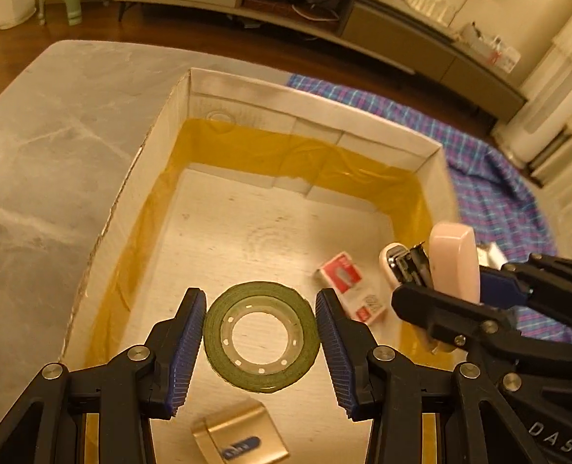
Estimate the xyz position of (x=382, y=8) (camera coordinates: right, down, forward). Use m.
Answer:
(0.451, -0.962, 1.000)

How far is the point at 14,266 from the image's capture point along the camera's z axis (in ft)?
0.62

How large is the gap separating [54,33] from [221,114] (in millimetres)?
1691

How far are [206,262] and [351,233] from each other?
0.488 feet

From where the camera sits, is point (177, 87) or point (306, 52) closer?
point (177, 87)

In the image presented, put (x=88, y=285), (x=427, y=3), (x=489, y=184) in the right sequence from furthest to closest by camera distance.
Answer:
(x=427, y=3) → (x=489, y=184) → (x=88, y=285)

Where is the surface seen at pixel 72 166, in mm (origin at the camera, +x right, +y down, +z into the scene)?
(-222, -68, 251)

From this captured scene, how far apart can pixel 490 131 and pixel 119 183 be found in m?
2.04

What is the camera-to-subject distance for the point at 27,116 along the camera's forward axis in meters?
0.26

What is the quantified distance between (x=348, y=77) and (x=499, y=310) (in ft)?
4.76

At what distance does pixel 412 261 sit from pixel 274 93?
15.0 centimetres

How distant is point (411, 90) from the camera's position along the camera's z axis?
1.42m

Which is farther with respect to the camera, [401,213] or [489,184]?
[489,184]

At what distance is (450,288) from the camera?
11.2 cm

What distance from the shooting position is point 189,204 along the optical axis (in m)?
0.27

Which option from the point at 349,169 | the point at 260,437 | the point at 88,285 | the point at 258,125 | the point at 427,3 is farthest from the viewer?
the point at 427,3

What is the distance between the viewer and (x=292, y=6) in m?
1.11

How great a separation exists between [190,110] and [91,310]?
17.2 cm

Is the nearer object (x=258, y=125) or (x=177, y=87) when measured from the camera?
(x=177, y=87)

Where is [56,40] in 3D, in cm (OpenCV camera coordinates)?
(-115.1, -97.7, 95.3)

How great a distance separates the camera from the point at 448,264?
0.11m

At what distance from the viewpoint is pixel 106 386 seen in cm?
5.8

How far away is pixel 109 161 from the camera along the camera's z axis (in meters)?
0.27
